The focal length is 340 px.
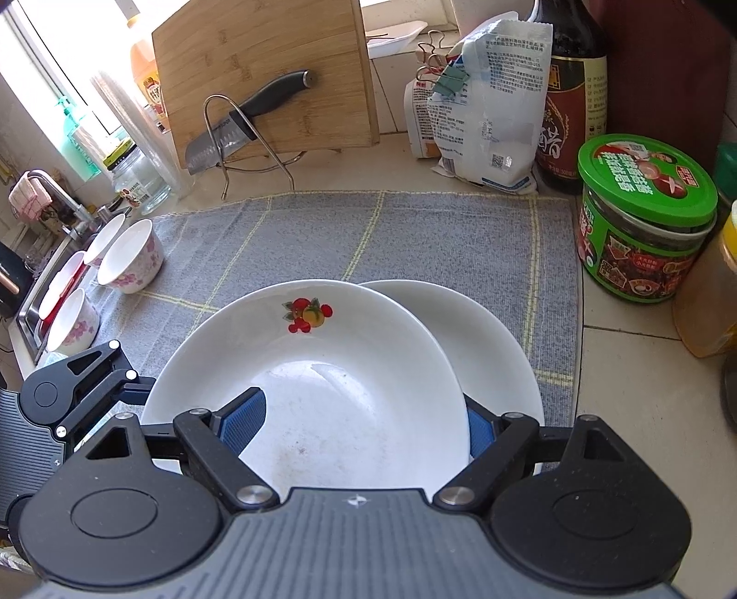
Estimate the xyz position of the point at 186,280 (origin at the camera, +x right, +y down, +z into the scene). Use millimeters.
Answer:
(-201, -41, 370)

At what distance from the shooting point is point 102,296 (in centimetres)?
45.9

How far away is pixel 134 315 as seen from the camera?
0.381 meters

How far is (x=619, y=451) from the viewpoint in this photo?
0.205 feet

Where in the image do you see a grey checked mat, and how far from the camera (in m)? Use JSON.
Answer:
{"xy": [415, 230], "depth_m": 0.283}

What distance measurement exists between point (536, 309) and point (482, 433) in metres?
0.138

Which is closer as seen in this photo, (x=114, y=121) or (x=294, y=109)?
(x=294, y=109)

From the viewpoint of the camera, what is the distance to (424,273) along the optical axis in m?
0.257

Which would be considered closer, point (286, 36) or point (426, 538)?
point (426, 538)

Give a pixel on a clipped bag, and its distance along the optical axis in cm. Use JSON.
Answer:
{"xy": [488, 106], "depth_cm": 21.9}

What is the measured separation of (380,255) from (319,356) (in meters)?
0.134

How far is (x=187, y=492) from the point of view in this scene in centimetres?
5.3

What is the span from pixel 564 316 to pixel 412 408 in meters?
0.134

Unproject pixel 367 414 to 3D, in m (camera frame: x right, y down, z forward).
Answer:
(0.005, 0.045, 0.150)

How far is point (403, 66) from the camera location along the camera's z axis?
0.307 m

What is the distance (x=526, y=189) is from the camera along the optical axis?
254 millimetres

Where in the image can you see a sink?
(31,318)

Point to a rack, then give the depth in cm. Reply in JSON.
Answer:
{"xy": [250, 125], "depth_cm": 32.4}

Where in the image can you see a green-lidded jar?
[645,216]

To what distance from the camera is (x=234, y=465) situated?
65 mm

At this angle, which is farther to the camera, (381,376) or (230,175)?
(230,175)

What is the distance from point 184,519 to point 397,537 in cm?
3.6

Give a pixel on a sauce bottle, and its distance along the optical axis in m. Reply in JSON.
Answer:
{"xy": [571, 92], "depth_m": 0.171}
